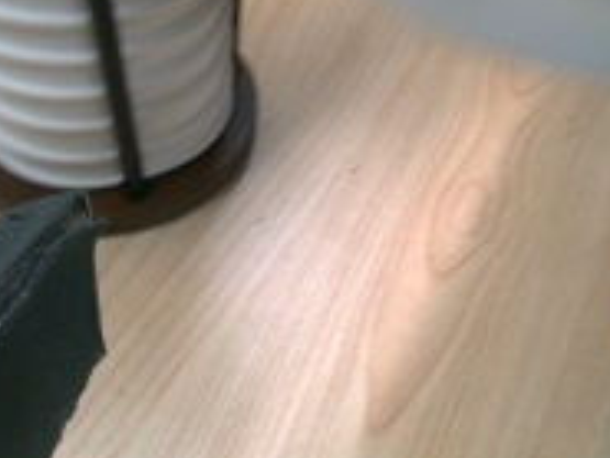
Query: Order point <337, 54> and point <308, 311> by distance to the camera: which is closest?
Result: Point <308, 311>
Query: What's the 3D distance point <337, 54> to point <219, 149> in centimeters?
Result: ~8.1 cm
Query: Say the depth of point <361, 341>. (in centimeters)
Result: ~21.4 cm
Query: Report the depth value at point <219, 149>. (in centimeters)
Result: ~23.9 cm
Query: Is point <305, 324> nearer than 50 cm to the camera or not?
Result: Yes
